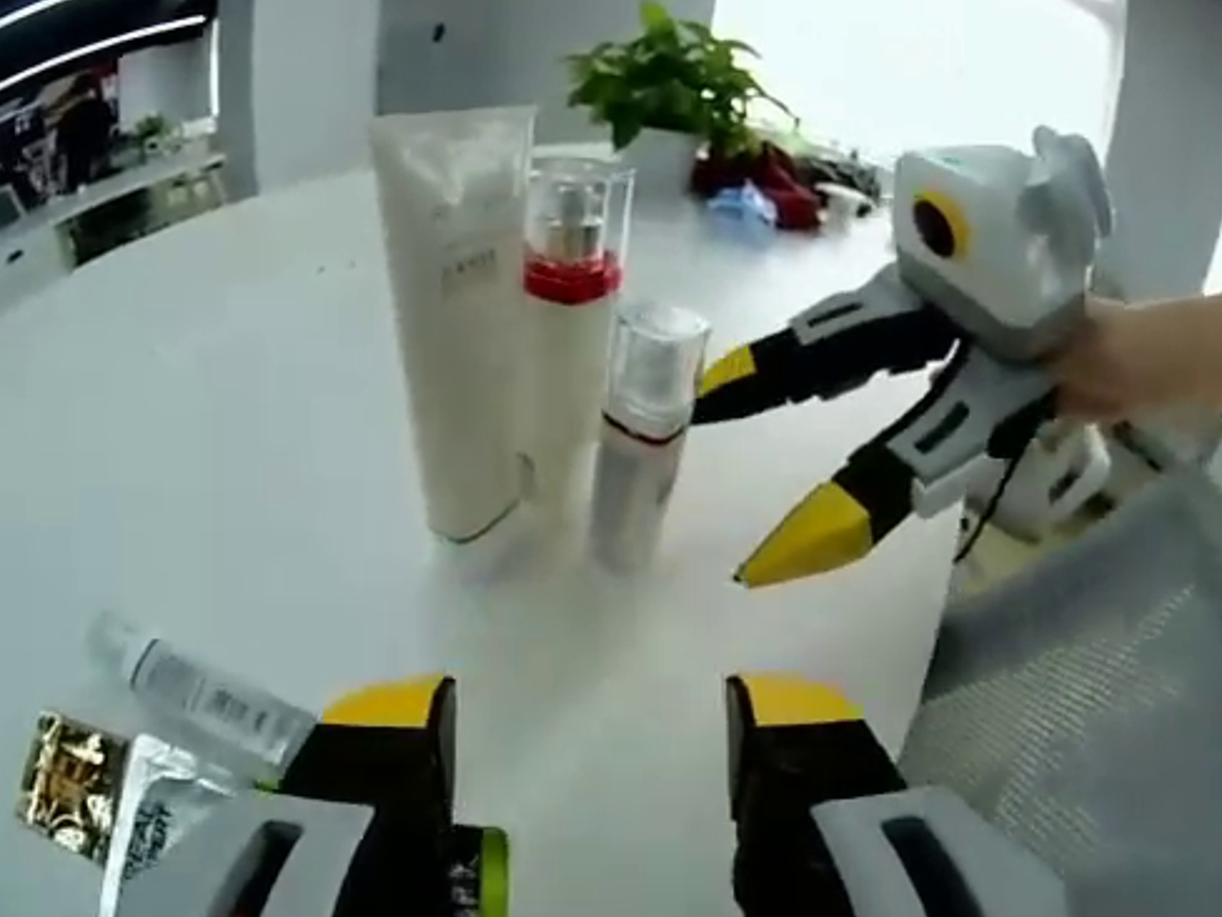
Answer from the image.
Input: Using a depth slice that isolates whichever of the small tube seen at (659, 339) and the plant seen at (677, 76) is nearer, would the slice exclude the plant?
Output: yes
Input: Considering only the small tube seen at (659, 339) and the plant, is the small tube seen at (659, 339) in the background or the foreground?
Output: the foreground
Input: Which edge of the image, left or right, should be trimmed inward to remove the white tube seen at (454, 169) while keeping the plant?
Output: left
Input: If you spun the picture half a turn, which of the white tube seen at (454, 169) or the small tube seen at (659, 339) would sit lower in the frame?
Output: the white tube
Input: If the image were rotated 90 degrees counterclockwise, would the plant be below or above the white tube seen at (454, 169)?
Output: above
